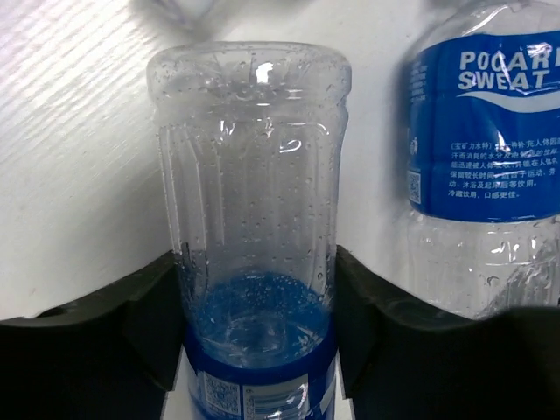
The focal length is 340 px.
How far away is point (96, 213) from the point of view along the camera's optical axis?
14.1cm

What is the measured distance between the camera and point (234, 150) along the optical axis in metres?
0.114

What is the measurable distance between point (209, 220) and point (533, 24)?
13.4 centimetres

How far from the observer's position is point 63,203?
13.6 centimetres

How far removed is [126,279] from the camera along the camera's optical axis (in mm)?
100

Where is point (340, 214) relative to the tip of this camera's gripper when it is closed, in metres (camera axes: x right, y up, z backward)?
(0.040, 0.016, -0.028)

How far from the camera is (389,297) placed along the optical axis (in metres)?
0.083

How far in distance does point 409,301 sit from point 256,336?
0.044 meters

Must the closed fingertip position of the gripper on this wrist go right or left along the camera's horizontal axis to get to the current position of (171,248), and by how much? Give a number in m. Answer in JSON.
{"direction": "left", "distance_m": 0.040}

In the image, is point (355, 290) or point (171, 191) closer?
point (355, 290)

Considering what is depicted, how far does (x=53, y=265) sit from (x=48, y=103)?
0.213 feet

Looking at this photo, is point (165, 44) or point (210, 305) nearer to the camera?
point (210, 305)

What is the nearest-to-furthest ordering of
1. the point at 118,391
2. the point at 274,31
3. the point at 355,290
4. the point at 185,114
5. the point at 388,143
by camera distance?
the point at 118,391 → the point at 355,290 → the point at 185,114 → the point at 274,31 → the point at 388,143

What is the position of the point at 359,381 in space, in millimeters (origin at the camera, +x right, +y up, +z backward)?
(16, -31, -64)

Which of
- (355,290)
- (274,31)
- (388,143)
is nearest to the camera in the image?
(355,290)

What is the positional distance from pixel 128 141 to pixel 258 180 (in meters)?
0.061

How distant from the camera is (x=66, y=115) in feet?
0.419

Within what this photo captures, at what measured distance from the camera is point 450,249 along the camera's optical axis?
0.186 meters

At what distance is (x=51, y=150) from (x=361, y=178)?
5.42 inches

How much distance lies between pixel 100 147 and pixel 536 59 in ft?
0.540

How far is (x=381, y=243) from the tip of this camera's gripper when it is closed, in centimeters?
7.8

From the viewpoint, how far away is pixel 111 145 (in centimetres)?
13.6

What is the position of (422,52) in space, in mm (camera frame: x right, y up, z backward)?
(63, 68, -144)

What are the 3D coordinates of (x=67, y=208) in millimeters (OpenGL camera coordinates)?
(-83, 2, -137)

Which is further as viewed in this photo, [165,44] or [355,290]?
[165,44]

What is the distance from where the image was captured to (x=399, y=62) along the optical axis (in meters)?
0.163

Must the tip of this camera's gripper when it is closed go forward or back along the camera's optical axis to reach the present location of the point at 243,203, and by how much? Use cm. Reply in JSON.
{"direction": "back", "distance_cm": 3.6}
